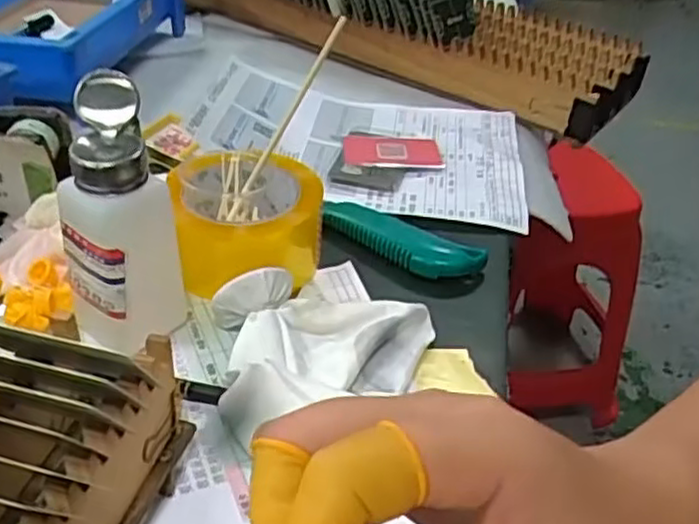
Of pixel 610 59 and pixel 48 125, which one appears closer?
pixel 48 125

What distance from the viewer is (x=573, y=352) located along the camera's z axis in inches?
60.88

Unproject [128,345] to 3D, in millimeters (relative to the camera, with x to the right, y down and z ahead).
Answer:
(-129, 49, 418)

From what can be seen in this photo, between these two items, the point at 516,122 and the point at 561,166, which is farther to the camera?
the point at 561,166

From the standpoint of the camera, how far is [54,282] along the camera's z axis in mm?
470

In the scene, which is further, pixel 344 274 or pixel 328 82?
pixel 328 82

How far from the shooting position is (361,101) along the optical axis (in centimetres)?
72.2

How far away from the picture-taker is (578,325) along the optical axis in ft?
5.084

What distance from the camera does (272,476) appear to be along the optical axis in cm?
17.9

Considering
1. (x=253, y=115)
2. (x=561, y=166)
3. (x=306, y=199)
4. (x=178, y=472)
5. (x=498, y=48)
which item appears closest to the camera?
(x=178, y=472)

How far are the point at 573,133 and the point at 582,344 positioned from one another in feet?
3.059

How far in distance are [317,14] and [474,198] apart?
0.996 ft

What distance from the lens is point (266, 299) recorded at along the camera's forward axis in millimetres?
437

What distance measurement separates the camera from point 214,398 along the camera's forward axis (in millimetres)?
403

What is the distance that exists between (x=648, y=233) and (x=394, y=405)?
5.649ft

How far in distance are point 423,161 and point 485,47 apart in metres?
0.178

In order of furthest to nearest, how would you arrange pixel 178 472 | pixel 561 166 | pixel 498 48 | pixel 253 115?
pixel 561 166, pixel 498 48, pixel 253 115, pixel 178 472

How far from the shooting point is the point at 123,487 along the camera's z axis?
1.060ft

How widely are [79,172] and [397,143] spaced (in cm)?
33.1

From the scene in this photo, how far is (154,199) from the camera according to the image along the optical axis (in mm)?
392

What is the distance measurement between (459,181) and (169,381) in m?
0.344

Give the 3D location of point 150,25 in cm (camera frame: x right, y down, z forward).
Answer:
(-22.0, -26.1, 79.3)

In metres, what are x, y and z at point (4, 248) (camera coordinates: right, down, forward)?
(-0.244, -0.010, 0.505)
